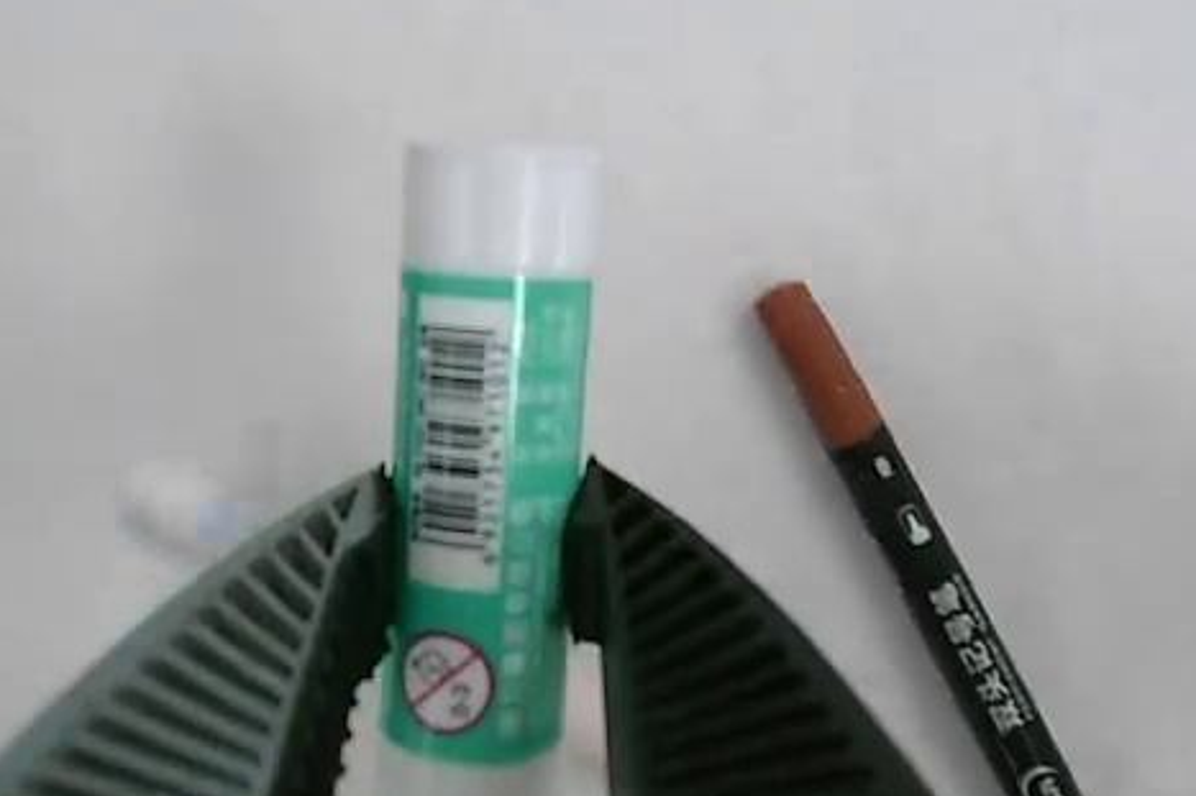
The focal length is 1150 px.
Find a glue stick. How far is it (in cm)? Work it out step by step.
Pixel: (498, 359)
Edges: (404, 525), (560, 532)
Span in pixels = √((560 − 404)² + (532 − 525)²) = 156 px
Physical span ≈ 1.7 cm
Depth = focal length × physical span / span in pixels = 1150 × 1.7 / 156 = 12.5 cm
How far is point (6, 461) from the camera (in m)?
0.219
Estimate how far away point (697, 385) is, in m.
0.192
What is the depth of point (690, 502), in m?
0.195
